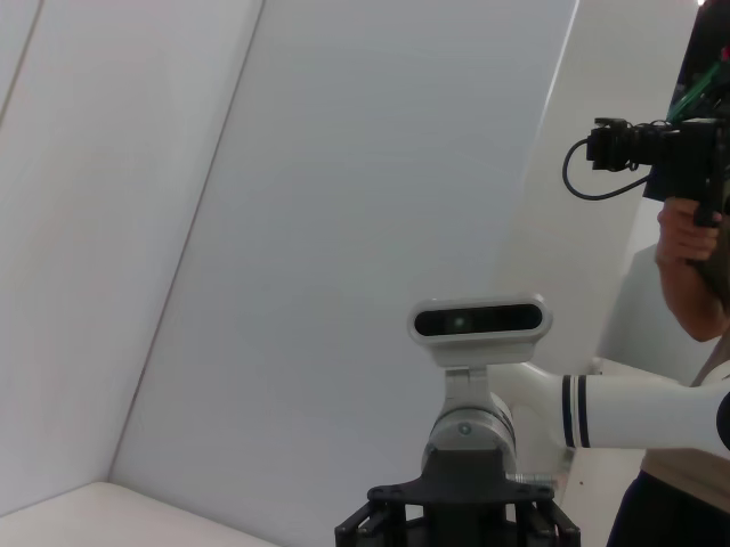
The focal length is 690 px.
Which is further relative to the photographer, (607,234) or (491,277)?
(607,234)

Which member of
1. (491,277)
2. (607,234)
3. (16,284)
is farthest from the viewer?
(607,234)

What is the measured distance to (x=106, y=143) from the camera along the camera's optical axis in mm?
679

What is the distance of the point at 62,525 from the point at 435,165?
0.59 metres

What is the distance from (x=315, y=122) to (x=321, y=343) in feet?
0.93

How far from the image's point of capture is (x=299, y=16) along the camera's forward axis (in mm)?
914

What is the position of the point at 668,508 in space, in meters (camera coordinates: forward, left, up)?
(0.932, -0.414, -0.309)

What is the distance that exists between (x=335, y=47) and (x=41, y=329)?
50.3 centimetres

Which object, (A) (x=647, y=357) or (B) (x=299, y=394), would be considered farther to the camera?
(A) (x=647, y=357)

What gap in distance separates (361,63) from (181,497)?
1.936ft

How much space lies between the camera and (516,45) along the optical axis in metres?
0.88

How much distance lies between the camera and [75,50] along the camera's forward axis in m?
0.60

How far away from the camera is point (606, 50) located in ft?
5.66

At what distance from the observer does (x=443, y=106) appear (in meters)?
0.88

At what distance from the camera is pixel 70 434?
30.02 inches

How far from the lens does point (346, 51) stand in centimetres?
90.2

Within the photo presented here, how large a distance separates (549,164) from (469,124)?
0.86 meters

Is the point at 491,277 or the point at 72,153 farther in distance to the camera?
the point at 491,277

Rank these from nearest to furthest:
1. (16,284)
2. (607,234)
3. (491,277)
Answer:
(16,284)
(491,277)
(607,234)

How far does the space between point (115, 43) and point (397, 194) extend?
367mm

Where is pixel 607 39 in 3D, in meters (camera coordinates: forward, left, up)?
(1.737, -0.618, 0.589)

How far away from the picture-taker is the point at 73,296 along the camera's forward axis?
69.5 centimetres

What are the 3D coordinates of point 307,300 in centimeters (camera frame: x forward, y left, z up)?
(86.1, 6.2, -3.0)
